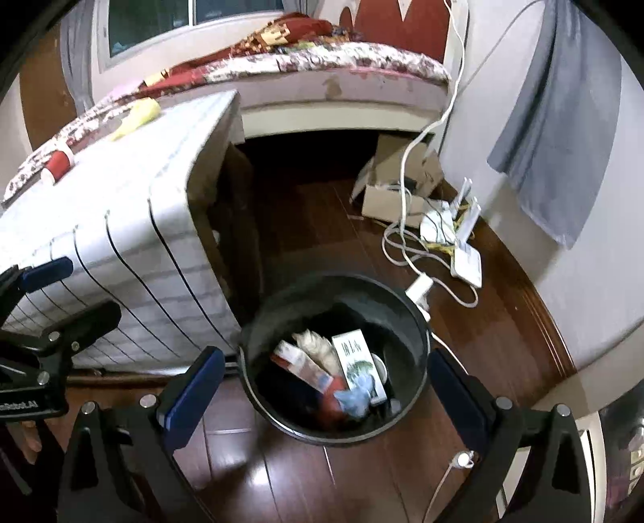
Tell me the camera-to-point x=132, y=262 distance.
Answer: 16.5 cm
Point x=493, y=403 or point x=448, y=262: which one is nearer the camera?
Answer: point x=493, y=403
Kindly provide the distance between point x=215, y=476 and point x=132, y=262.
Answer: 44.9 cm
